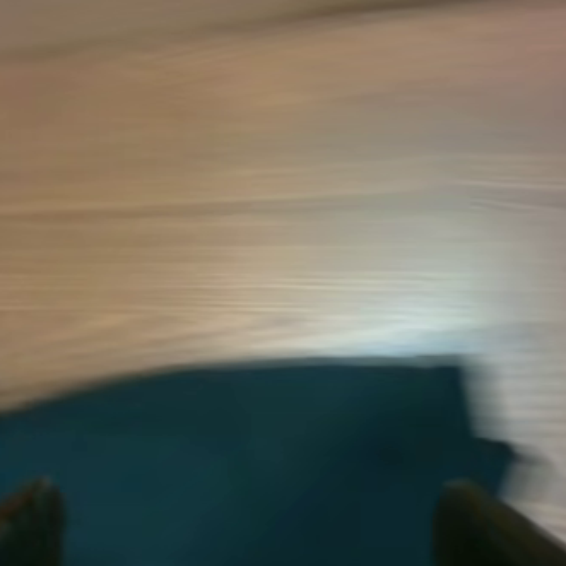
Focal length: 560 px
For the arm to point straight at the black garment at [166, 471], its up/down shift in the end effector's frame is 21 cm down.
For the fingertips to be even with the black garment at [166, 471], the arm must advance 25 cm.
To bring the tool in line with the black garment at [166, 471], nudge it left.
